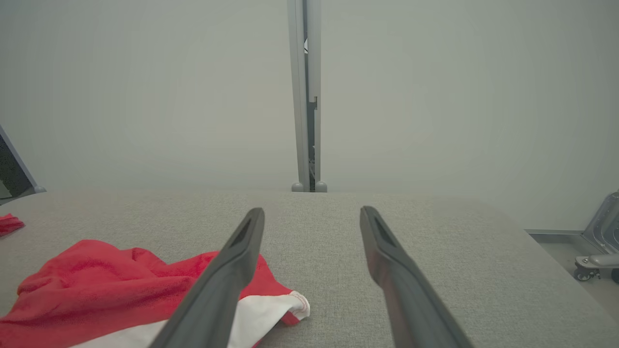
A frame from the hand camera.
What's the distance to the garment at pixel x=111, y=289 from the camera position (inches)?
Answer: 7.6 in
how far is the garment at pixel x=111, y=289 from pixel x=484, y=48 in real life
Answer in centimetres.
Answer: 81.0 cm
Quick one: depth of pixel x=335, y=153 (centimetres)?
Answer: 73.4 cm
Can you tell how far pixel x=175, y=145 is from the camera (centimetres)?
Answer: 73.8 cm
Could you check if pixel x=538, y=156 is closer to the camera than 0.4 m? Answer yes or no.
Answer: no
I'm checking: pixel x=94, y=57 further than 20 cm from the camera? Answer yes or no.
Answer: yes
